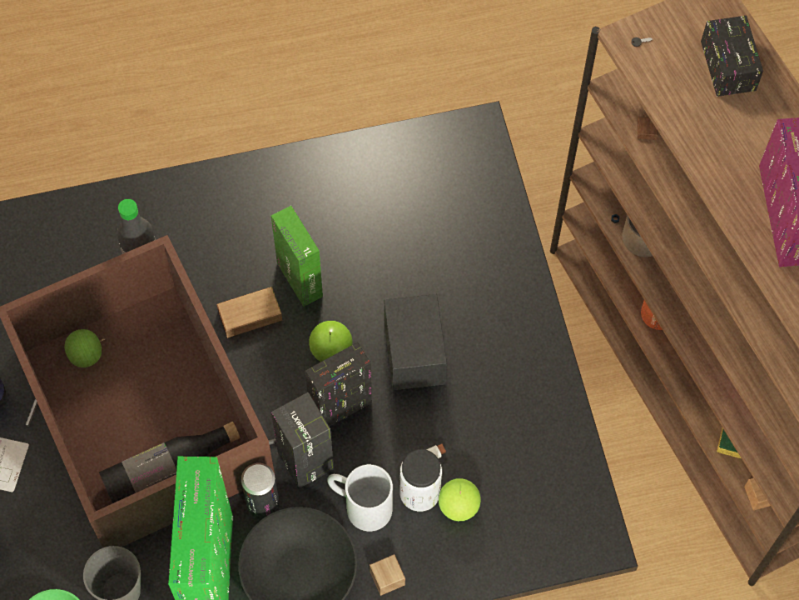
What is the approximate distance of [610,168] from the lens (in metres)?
3.43

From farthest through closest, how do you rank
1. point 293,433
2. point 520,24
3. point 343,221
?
point 520,24 > point 343,221 > point 293,433

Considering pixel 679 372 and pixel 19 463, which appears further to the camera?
pixel 679 372

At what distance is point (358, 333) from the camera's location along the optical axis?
300.4 cm

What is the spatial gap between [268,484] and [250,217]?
21.93 inches

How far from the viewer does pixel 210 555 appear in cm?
253.5

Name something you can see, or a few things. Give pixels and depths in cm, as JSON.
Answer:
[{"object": "cube", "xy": [387, 574], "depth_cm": 278.5}, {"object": "cup", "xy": [112, 574], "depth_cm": 281.8}]

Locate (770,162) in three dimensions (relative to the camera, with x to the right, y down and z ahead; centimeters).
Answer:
(62.4, -23.0, 295.6)

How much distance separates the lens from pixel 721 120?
3072 mm

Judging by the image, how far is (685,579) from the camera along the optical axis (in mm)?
3648

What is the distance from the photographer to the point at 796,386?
10.022 feet

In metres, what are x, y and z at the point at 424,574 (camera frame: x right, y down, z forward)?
(0.041, 0.442, 2.829)

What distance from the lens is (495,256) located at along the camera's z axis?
306.7 centimetres

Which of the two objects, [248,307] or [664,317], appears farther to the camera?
[664,317]

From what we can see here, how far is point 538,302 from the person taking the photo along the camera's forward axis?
119.31 inches

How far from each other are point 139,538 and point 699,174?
44.47 inches

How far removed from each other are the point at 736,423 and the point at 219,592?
120.2 centimetres

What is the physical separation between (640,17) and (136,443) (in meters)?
1.17
